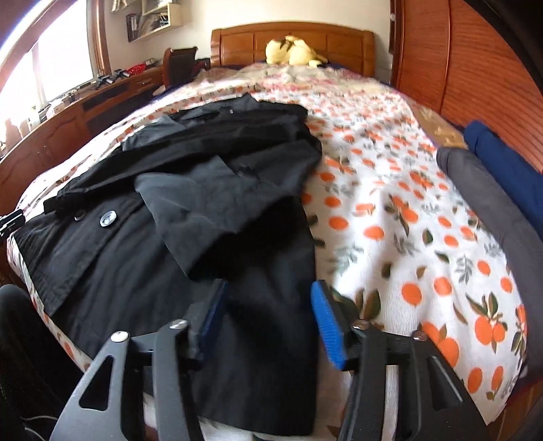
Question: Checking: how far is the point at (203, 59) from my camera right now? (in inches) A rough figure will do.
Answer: 52 in, roughly.

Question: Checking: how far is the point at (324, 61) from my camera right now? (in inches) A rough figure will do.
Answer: 47 in, roughly.

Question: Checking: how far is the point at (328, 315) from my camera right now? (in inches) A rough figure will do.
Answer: 3 in, roughly.

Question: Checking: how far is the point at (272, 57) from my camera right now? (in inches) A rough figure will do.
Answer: 44 in, roughly.

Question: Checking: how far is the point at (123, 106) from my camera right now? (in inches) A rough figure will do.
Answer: 42 in, roughly.

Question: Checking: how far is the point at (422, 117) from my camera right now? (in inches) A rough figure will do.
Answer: 20 in, roughly.

